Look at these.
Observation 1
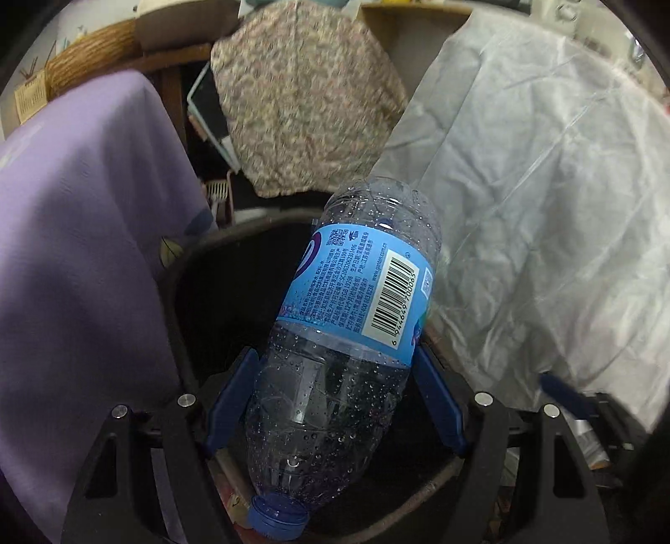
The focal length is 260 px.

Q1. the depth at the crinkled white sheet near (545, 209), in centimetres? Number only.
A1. 26.0

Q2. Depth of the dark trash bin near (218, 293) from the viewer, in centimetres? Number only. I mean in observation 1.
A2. 26.7

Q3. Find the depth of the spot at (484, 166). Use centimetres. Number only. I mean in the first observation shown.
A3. 33.4

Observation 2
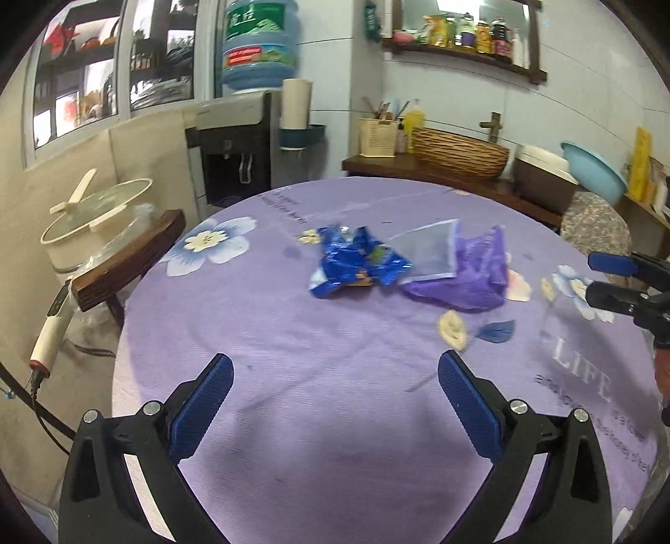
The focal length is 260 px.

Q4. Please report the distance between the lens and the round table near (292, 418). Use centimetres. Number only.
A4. 14.9

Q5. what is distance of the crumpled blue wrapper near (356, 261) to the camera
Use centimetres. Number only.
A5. 23.0

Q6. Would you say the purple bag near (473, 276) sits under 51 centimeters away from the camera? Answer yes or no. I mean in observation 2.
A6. yes

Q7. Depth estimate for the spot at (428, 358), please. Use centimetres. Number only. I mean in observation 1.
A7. 10.0

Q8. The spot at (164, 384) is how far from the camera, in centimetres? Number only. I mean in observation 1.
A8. 13.3

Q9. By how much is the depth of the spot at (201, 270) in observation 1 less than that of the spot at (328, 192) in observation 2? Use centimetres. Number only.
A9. 25.3

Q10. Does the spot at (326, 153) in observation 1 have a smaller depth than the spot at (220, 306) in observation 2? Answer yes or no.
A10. no

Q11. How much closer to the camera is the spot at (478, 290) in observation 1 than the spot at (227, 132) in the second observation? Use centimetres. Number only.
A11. 27.3

